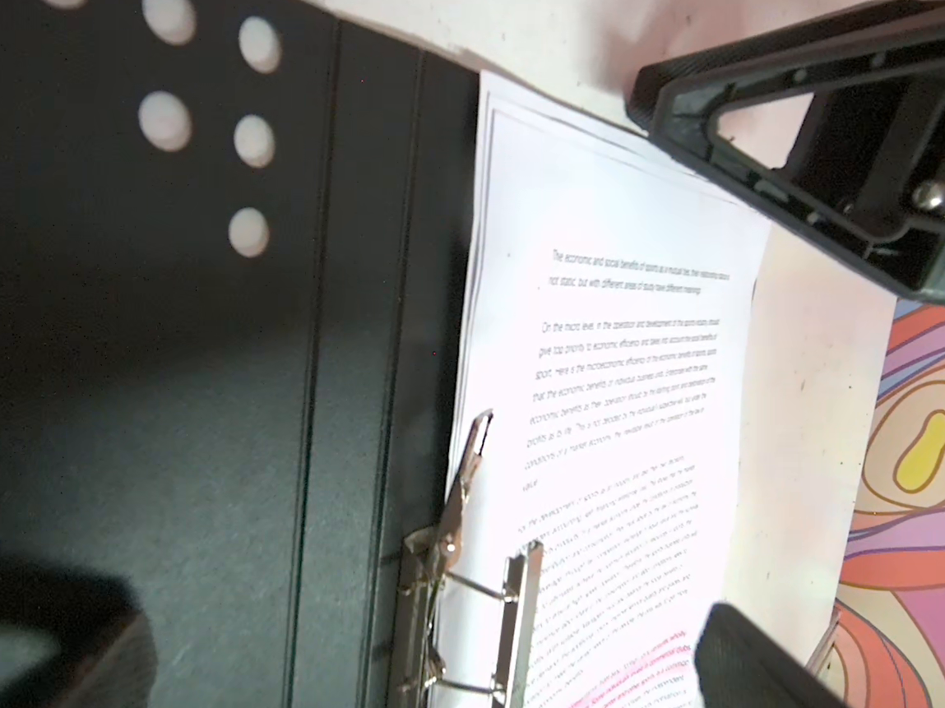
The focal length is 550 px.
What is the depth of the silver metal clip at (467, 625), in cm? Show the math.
True span ≈ 3.3 cm
Edge pixels: (396, 618), (531, 632)
Span in the image = √((531 - 396)² + (632 - 618)²) = 136 px
Depth = focal length · true span / span in the image = 550 · 3.3 / 136 = 13.3 cm
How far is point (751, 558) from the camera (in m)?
0.361
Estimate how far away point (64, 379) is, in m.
0.082
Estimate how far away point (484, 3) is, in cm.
12.6
